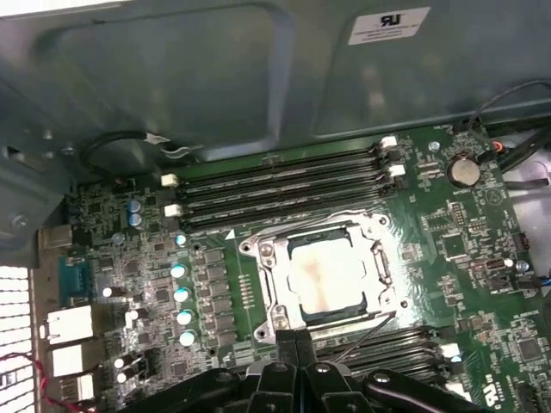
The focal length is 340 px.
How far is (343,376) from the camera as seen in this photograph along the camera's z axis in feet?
0.352

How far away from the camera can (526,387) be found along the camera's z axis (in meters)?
0.214

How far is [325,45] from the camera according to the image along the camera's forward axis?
14.3 cm

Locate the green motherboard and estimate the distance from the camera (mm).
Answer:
[465,233], 234 mm

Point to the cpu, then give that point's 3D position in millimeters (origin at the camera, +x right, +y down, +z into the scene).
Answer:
(326, 277), at (33, 43, 216)

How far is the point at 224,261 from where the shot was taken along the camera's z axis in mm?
222

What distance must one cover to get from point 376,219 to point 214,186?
0.112 meters

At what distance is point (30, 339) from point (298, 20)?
19.8 cm

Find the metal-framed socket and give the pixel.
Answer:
(265, 259)

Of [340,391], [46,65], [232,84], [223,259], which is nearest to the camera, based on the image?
[340,391]

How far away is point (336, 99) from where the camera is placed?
0.191 metres

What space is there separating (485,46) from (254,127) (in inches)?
4.98

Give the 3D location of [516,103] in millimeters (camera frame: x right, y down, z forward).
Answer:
(176, -77, 246)

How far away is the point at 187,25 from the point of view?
120mm

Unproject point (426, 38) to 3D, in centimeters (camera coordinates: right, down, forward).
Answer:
(6.8, -7.6, 15.1)

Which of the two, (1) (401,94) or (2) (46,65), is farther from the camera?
(1) (401,94)

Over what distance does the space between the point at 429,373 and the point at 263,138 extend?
0.181 m

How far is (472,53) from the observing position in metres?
0.170

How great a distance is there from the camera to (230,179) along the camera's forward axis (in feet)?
0.763

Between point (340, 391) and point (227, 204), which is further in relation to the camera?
point (227, 204)
